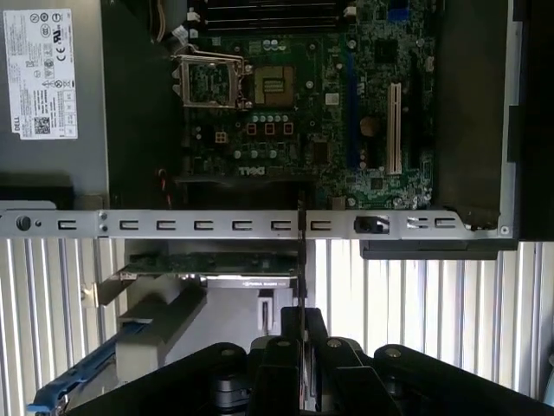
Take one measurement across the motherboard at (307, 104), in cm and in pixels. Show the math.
True size ≈ 24.2 cm
Opposite edges: (184, 104), (433, 104)
Apparent size = 433 - 184 = 249 px
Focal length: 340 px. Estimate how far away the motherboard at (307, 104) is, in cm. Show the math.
Depth = focal length · true size / apparent size = 340 · 24.2 / 249 = 33.0 cm
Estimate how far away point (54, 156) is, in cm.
21.2
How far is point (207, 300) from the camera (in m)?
0.37
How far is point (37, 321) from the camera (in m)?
0.39
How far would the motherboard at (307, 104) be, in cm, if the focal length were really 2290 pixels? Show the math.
Depth = focal length · true size / apparent size = 2290 · 24.2 / 249 = 222.6 cm
